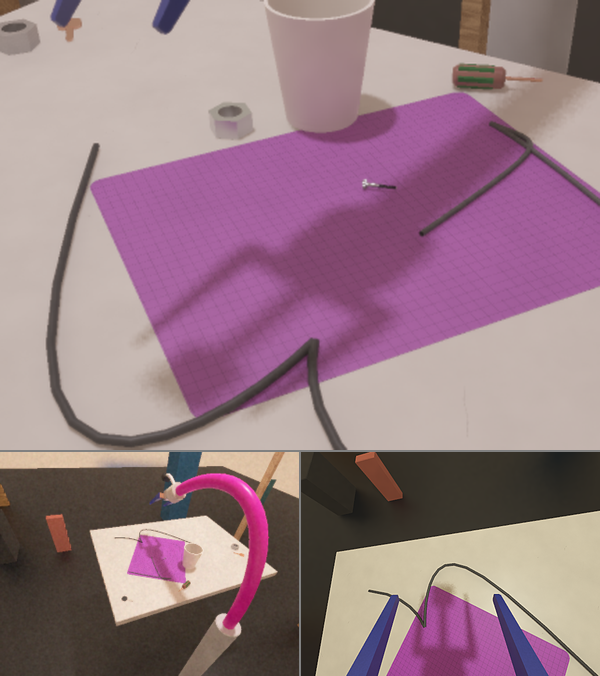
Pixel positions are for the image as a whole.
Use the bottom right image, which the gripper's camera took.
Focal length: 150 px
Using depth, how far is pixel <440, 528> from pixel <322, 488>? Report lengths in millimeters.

985 millimetres

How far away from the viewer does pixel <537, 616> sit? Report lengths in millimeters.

279 millimetres

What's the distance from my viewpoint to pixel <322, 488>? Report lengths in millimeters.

1093 millimetres

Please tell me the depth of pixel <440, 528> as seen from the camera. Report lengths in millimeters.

1185 millimetres

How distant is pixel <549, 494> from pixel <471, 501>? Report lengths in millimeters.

568 millimetres

